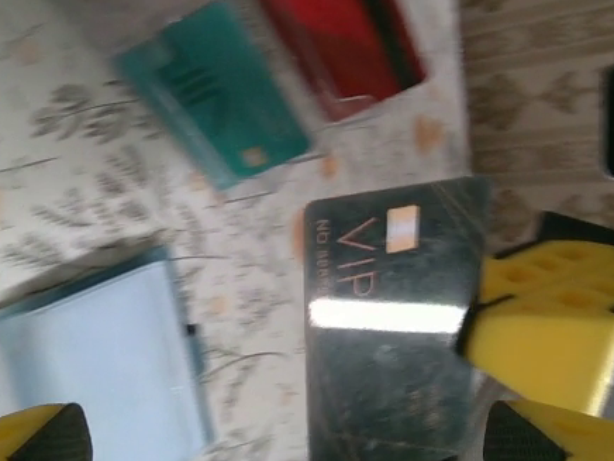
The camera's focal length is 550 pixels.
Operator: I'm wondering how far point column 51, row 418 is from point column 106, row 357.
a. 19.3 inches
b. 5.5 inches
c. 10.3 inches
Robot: b. 5.5 inches
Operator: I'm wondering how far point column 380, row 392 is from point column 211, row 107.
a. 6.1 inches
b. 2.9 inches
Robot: a. 6.1 inches
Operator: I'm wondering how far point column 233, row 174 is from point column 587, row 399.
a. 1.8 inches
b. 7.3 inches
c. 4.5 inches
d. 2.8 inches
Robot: b. 7.3 inches
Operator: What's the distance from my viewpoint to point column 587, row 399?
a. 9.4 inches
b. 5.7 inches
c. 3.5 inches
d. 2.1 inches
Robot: b. 5.7 inches
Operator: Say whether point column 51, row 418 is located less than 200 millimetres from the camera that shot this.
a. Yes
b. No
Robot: a. Yes
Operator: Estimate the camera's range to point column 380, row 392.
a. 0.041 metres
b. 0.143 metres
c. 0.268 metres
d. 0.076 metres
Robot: b. 0.143 metres
